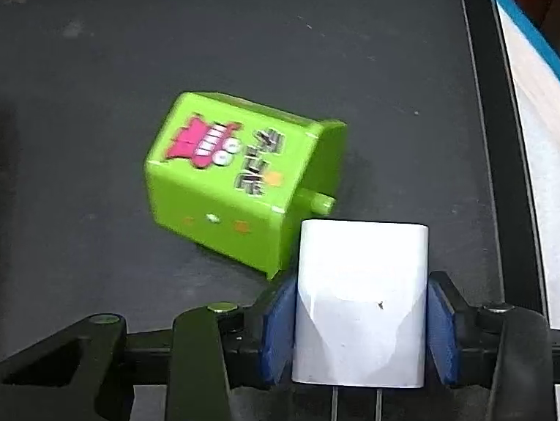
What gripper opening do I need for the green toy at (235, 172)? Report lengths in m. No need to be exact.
roughly 0.05 m
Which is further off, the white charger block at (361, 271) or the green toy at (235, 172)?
The farther one is the green toy.
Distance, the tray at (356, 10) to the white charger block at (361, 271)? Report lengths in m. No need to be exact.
Straight line: 0.13 m.
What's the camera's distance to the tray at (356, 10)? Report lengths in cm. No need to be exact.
The depth is 22 cm.
